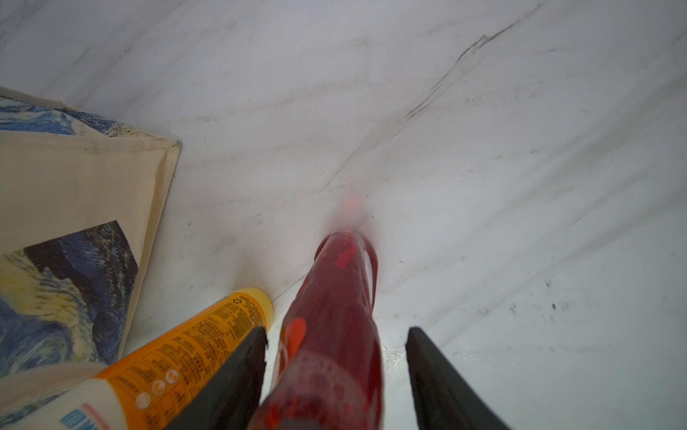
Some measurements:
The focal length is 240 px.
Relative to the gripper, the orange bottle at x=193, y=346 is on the left.
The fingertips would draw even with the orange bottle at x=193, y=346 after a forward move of 0.031 m.
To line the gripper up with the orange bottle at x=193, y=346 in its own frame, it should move 0.087 m to the left and 0.048 m down.
